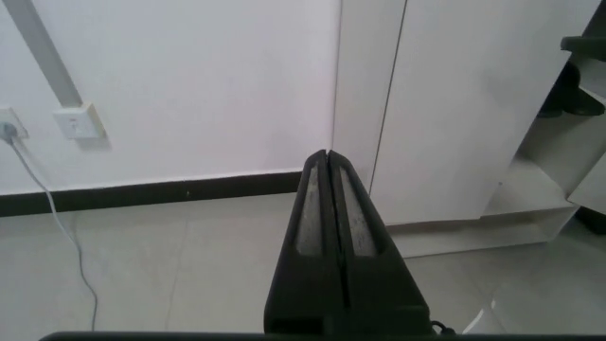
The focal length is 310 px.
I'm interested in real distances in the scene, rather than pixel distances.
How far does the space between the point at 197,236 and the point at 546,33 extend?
0.845 metres

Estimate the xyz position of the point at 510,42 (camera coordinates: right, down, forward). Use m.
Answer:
(0.326, -0.205, 0.464)

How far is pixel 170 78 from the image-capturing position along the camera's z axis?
703 millimetres

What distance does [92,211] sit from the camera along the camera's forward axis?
86.6 cm

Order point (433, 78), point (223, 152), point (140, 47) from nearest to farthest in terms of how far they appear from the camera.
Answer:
point (433, 78) → point (140, 47) → point (223, 152)

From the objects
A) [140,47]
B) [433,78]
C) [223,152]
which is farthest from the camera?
[223,152]

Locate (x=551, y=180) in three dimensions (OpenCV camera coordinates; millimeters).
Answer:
(688, 15, 822)

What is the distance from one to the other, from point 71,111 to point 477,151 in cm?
87.3

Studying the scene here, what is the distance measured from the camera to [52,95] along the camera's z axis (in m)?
0.675

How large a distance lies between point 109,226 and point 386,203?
73.4 cm

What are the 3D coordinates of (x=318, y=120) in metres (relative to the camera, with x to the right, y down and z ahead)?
(0.051, -0.146, 0.829)

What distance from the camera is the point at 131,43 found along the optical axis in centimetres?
64.9

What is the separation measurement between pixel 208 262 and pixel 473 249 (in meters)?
0.722

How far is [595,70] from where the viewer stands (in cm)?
65.2

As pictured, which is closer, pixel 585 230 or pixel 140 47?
pixel 140 47

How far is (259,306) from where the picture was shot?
669 millimetres

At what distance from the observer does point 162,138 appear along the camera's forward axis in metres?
0.787

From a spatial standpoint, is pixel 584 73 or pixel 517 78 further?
pixel 584 73

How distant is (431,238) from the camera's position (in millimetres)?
839

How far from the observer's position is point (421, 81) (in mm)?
484

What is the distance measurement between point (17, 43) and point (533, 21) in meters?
0.931

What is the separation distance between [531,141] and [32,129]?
4.234 ft

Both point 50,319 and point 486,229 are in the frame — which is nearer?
point 50,319
